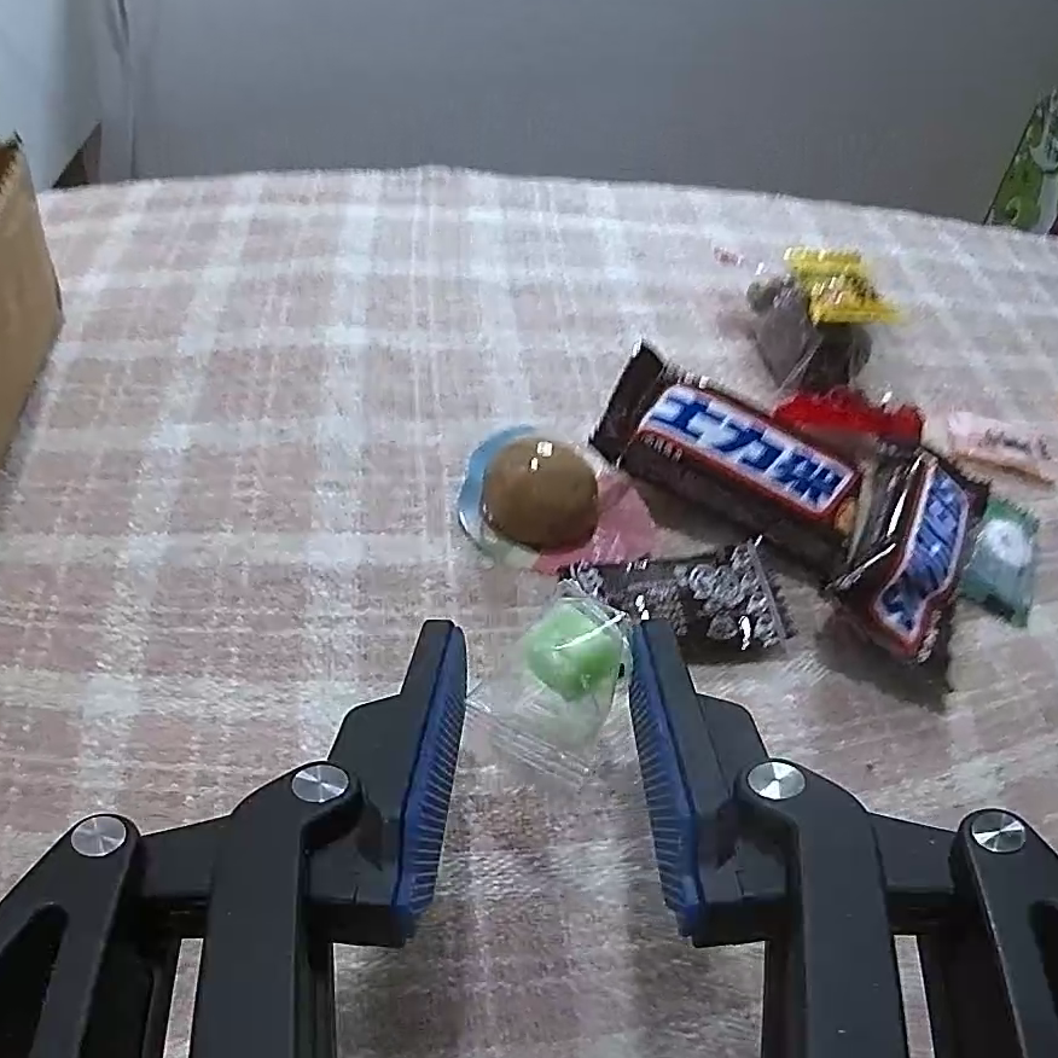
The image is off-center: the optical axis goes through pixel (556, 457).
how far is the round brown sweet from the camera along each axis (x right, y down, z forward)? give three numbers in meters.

(-0.002, 0.008, 0.172)

